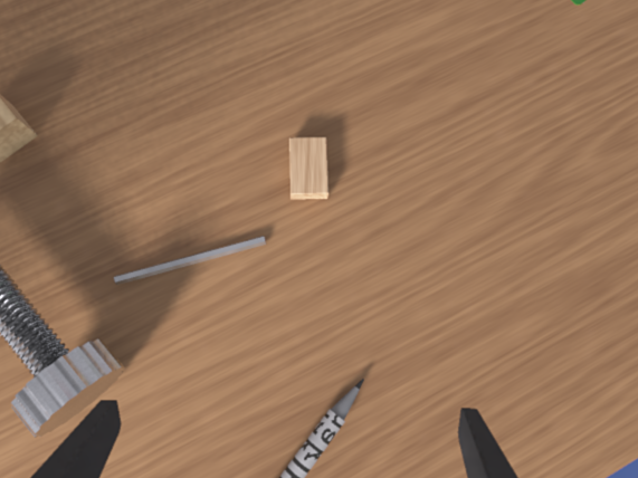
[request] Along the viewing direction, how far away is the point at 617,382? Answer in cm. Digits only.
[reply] 30.3
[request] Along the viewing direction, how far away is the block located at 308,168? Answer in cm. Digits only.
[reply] 30.7
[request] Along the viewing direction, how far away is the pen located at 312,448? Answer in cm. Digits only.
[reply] 27.8
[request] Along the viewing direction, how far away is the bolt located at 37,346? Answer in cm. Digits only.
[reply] 26.2
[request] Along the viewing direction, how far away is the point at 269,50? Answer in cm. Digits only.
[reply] 33.2
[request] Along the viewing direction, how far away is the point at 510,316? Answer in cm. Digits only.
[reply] 30.7
